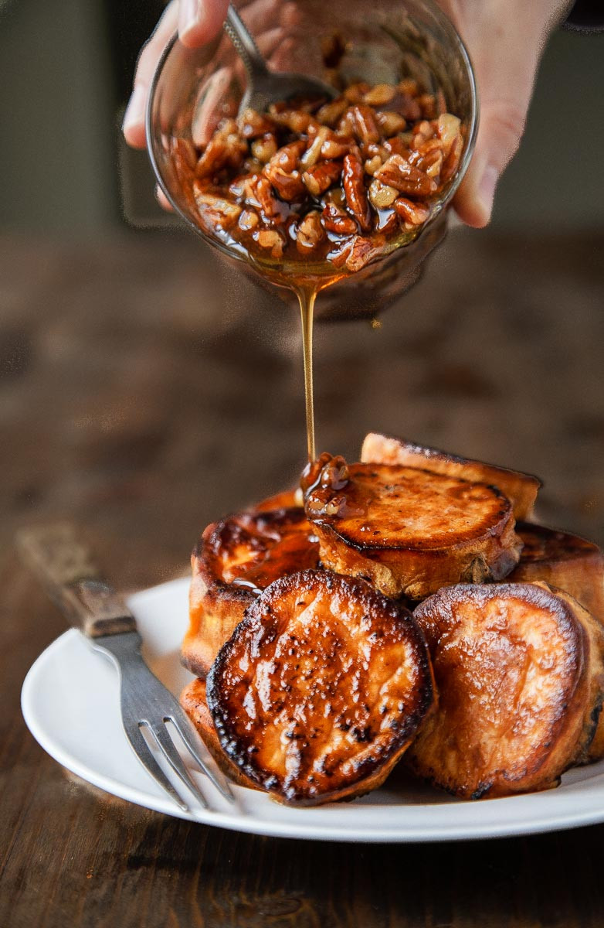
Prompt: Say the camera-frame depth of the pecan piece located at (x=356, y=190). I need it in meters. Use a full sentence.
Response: From the lens, the pecan piece located at (x=356, y=190) is about 0.431 m away.

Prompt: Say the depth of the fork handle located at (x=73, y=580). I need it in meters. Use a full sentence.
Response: From the lens, the fork handle located at (x=73, y=580) is about 0.494 m away.

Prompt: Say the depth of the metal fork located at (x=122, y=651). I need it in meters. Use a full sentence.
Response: From the lens, the metal fork located at (x=122, y=651) is about 0.440 m away.

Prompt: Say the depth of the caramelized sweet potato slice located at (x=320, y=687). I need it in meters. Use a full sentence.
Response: From the lens, the caramelized sweet potato slice located at (x=320, y=687) is about 0.378 m away.

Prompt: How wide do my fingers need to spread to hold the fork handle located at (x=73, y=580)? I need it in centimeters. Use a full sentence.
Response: Width-wise, the fork handle located at (x=73, y=580) comes in at 1.7 cm.

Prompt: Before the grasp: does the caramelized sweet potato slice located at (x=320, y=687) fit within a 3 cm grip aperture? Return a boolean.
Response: False

